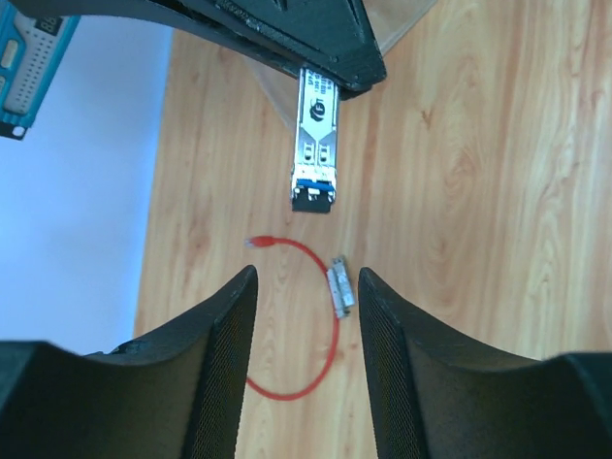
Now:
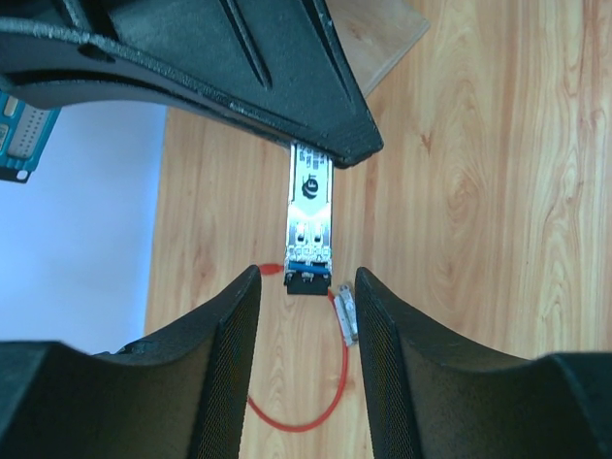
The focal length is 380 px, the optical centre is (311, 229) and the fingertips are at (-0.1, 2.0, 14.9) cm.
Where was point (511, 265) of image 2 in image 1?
[503, 242]
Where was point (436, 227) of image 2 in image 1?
[432, 203]
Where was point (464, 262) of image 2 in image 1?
[457, 238]
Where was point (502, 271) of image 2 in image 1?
[494, 248]
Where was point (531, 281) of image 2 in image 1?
[522, 259]
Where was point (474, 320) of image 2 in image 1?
[464, 295]
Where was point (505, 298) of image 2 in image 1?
[496, 274]
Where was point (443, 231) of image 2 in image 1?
[438, 207]
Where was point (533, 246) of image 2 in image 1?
[526, 225]
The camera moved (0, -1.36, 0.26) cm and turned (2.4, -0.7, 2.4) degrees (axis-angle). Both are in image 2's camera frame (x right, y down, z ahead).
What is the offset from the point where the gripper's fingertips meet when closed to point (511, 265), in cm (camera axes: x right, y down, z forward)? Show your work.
In image 1: (503, 242)
Lens distortion: small
Without the rotation = (503, 242) rotated by (-2.4, 0.7, -2.4) degrees = (510, 250)
Shift in y = 250 - 265 = -15 px
Pixels from centre = 250 - 229 = 21 px
Depth = (focal length * move down - pixels from centre * move ahead) / shift = (380 * (-1.36) - 21 * 0.26) / (-15) = (-516.8 - 5.46) / (-15) = -522.26 / (-15) = 34.8 cm
Right of the camera: about 18.5 cm
Down from the camera: about 3.3 cm
Offset = (right, down, depth) - fingertips = (18.5, 3.3, 34.8) - (-0.1, 2.0, 14.9) = (18.6, 1.3, 19.9) cm
Between the fingers? no
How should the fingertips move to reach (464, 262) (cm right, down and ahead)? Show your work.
In image 1: (457, 238)
Lens distortion: small, but the parallax is too slight for a reliable depth
Depth by eye: about 36.6 cm
Right of the camera = (x - centre x) * depth / focal length = (464 - 311) * 36.6 / 380 = 14.7 cm
Down from the camera = (y - centre y) * depth / focal length = (262 - 229) * 36.6 / 380 = 3.2 cm
Offset = (right, down, depth) - fingertips = (14.7, 3.2, 36.6) - (-0.1, 2.0, 14.9) = (14.8, 1.2, 21.7) cm
Between the fingers? no
